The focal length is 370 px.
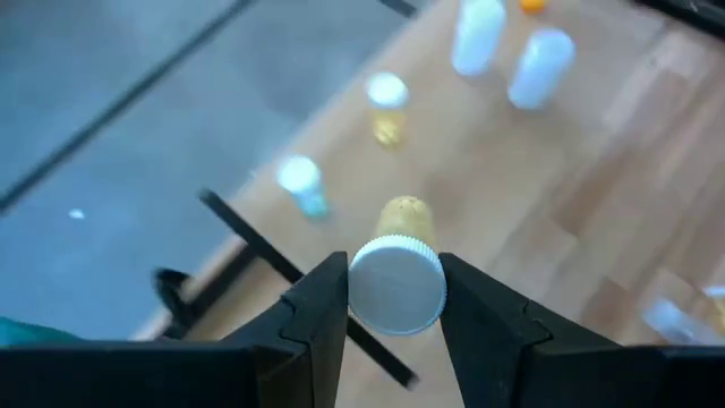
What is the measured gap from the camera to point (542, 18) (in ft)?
1.17

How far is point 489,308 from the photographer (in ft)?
0.23

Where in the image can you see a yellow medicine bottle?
(404,219)

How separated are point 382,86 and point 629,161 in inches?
14.60

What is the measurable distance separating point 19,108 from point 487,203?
85.47 inches

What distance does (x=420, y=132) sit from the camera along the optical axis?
1.054ft

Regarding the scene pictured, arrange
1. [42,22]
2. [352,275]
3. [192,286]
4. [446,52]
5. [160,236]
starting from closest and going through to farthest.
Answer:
[352,275], [446,52], [192,286], [160,236], [42,22]

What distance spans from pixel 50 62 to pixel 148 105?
0.60 m

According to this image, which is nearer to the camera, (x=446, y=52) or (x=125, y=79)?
(x=446, y=52)

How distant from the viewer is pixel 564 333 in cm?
6.1

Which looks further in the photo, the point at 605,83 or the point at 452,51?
the point at 605,83

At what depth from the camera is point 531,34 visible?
0.35 meters

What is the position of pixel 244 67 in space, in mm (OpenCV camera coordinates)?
(-536, -619, 1622)

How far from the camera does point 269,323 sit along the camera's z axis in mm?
64

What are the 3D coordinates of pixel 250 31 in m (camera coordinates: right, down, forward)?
(-0.528, -0.815, 1.691)

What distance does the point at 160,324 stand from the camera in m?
0.42

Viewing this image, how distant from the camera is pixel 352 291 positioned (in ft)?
0.31

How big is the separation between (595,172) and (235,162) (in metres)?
1.30
